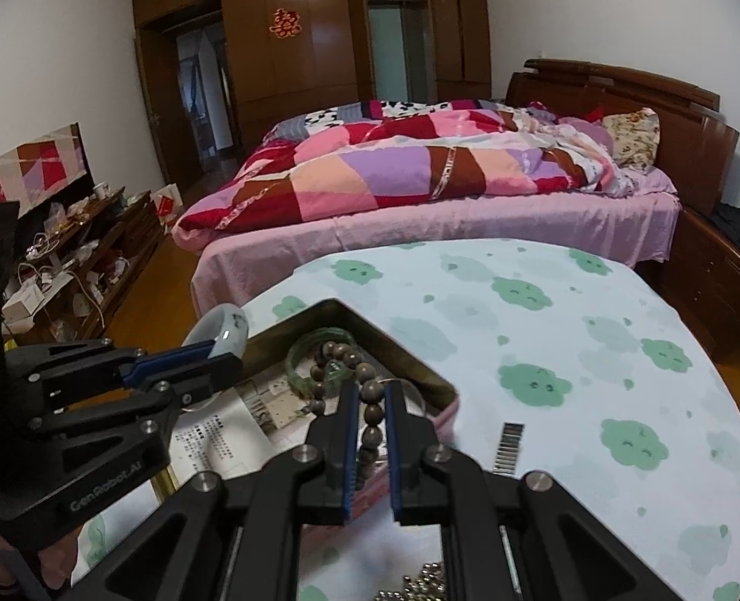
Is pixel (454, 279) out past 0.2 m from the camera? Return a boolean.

True

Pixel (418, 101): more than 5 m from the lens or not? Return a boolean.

False

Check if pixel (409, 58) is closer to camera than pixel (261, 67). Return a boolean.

False

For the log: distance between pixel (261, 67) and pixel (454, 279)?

Roughly 3.21 m

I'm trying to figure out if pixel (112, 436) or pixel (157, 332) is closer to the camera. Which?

Pixel (112, 436)

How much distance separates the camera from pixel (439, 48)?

Roughly 2.49 m

